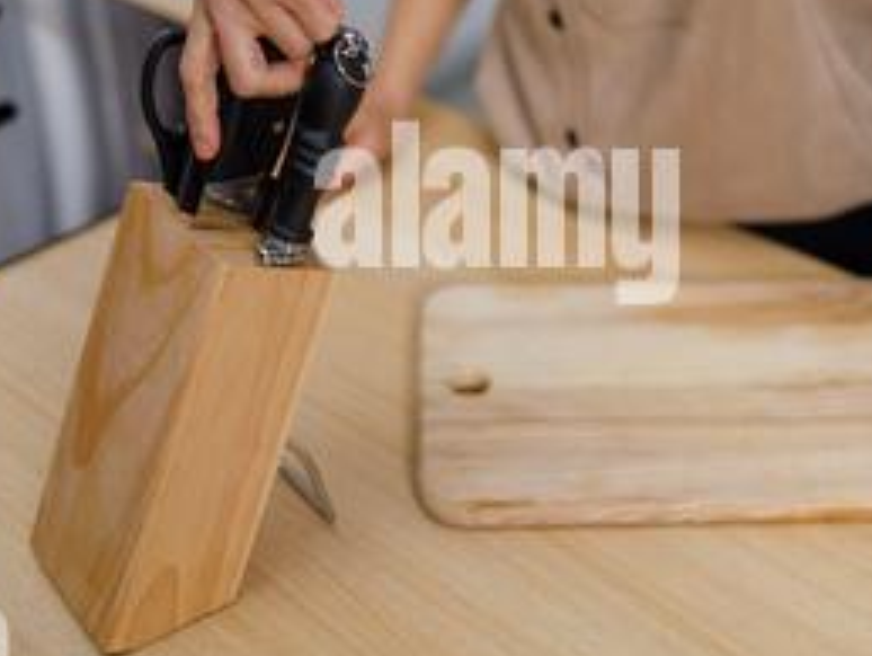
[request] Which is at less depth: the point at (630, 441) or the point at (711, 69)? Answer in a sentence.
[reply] I'd say the point at (630, 441).
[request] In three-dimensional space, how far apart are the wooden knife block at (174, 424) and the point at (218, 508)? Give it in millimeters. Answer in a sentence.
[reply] They're about 58mm apart.
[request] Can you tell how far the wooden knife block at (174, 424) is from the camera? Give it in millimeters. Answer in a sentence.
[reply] I'd estimate 1019mm.
